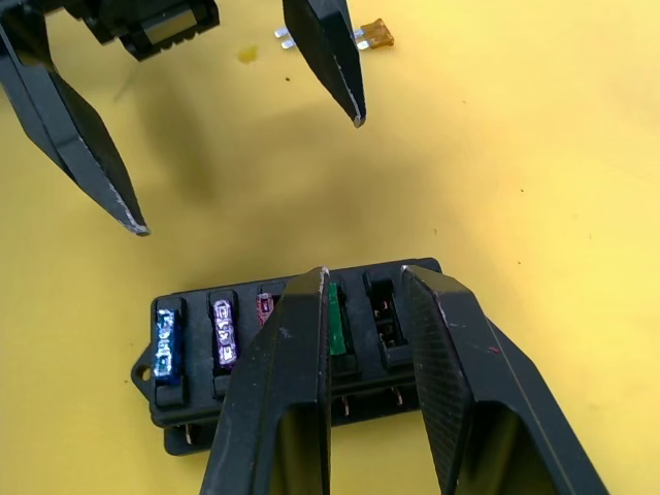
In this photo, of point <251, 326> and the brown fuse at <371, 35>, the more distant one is the brown fuse at <371, 35>.
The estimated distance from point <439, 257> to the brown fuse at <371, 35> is 13.0 centimetres.
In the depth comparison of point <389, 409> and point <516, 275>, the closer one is point <389, 409>.
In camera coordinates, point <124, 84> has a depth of 19.3 centimetres.
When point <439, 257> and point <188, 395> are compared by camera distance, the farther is point <439, 257>.
